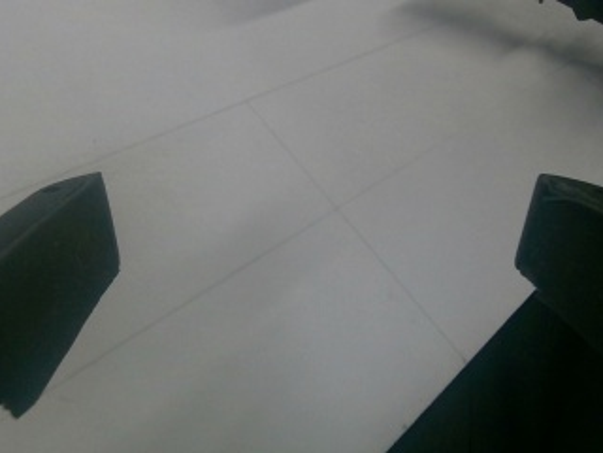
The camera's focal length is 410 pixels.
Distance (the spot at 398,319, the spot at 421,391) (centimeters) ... 3.6
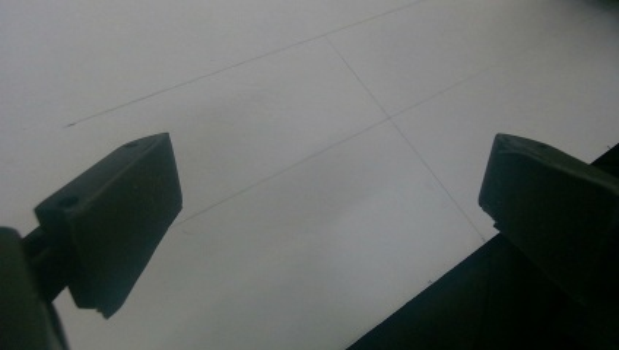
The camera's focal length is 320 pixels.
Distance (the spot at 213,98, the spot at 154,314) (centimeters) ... 14.1
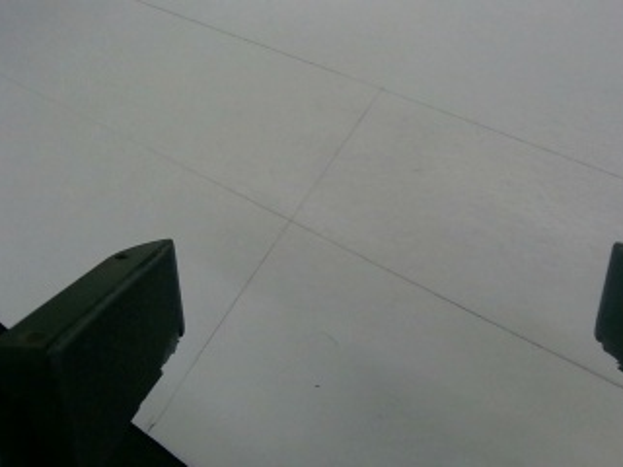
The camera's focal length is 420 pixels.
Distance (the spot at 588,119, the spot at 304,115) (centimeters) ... 14.9
